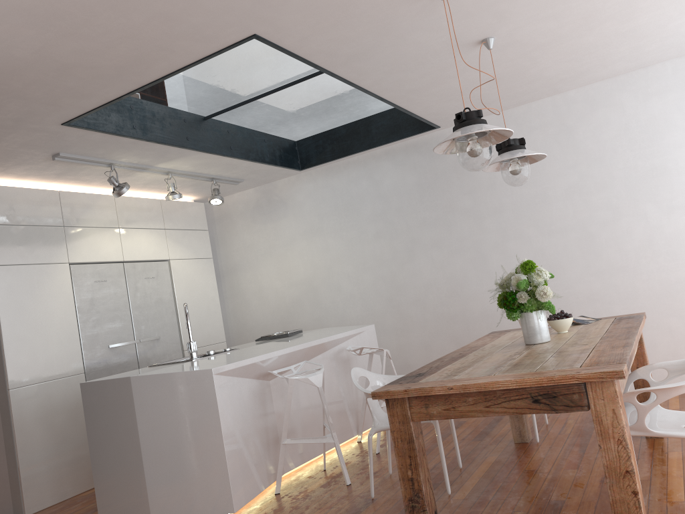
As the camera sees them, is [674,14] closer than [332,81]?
Yes

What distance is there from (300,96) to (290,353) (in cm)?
208

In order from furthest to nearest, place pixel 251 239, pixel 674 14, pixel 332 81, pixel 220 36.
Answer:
pixel 251 239
pixel 332 81
pixel 674 14
pixel 220 36

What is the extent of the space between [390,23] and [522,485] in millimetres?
2530

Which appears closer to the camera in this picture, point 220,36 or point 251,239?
point 220,36

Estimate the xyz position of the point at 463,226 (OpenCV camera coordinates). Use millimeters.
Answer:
(1097, -275, 5359)

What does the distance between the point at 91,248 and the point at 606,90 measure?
4491 millimetres

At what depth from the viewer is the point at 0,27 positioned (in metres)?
2.50

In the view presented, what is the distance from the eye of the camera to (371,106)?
5.38m

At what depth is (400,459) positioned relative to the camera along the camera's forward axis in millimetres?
2439

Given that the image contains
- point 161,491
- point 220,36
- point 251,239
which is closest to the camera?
point 220,36

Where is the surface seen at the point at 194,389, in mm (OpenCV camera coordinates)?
(-851, 762, 3421)

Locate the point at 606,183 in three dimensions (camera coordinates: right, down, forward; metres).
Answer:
(2.13, -0.59, 4.78)

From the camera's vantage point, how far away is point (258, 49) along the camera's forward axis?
3824 mm

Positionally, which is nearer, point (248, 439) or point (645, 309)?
point (248, 439)

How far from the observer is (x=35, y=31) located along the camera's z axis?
2581mm

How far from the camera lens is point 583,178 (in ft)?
16.0

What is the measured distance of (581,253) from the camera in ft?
16.0

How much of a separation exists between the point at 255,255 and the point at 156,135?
2358mm

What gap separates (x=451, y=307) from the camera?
5.43 metres

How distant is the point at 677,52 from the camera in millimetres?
4413

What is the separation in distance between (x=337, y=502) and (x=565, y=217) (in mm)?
2998

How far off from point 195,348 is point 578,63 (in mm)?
3381
